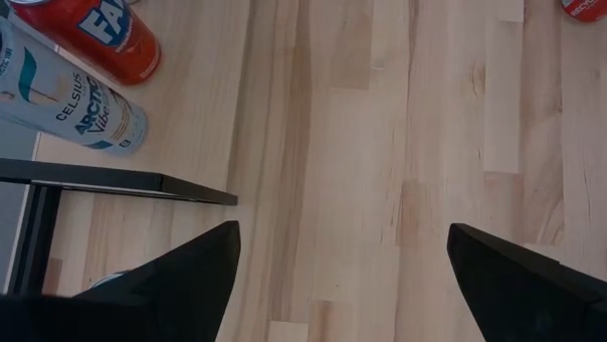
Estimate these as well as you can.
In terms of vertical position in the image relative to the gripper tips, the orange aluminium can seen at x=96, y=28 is further up.
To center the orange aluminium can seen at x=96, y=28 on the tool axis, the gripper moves 19 centimeters left and 8 centimeters up.
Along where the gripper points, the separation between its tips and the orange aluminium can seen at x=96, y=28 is 18 centimeters.
